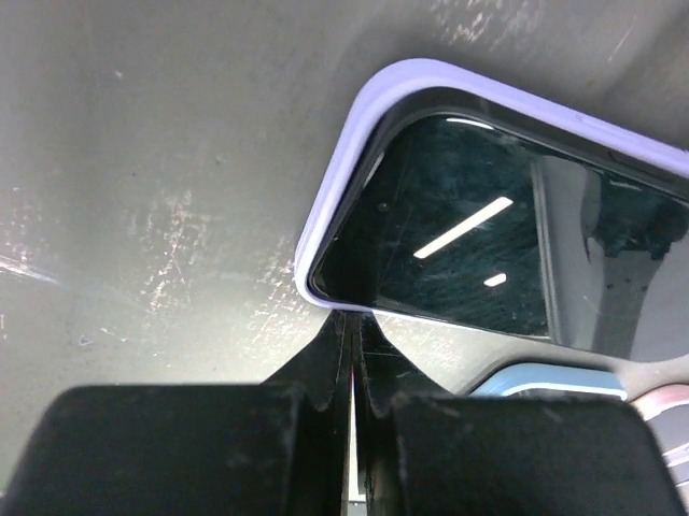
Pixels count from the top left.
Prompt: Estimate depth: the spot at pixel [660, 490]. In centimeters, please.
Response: The depth is 2.9 cm.

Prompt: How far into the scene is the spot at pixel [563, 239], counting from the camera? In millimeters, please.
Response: It's 114 mm away.

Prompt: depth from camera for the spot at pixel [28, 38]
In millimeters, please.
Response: 77 mm from the camera.

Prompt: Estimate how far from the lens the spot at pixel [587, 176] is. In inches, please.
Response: It's about 3.9 in away.

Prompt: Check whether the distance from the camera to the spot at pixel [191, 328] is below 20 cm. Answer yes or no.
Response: yes

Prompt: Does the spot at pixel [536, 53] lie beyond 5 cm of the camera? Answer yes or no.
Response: yes

